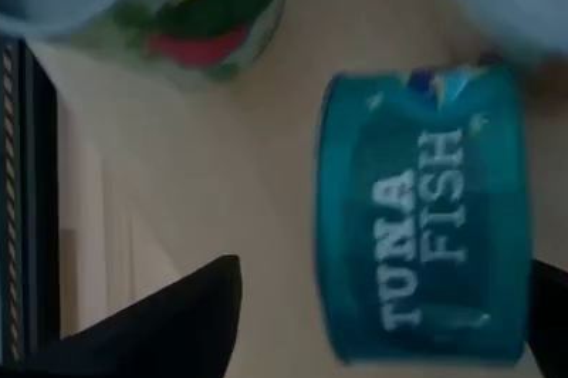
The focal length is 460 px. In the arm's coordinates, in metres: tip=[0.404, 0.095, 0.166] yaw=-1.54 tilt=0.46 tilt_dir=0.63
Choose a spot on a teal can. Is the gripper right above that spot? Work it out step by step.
Teal can: at (423, 253)
Spot straight below the gripper: (389, 283)
Gap right in the picture ≈ 0.012 m
Gap up in the picture ≈ 0.010 m
Picture right, in the arm's axes = (cos(yaw), sin(yaw)) = (cos(-1.54), sin(-1.54)) = (0.031, -1.000)
Picture up, in the arm's axes = (-sin(yaw), cos(yaw)) = (1.000, 0.031)
Move = gap right × picture right + gap up × picture up = 0.012 × (0.031, -1.000) + 0.010 × (1.000, 0.031) = (0.010, -0.012) m
New position = tip + move = (0.404, 0.095) + (0.010, -0.012) = (0.414, 0.083) m
Distance to move = √(0.010² + (-0.012)²) = 0.016 m
Lined up (within 0.02 m)? 0.016 < 0.02, so yes
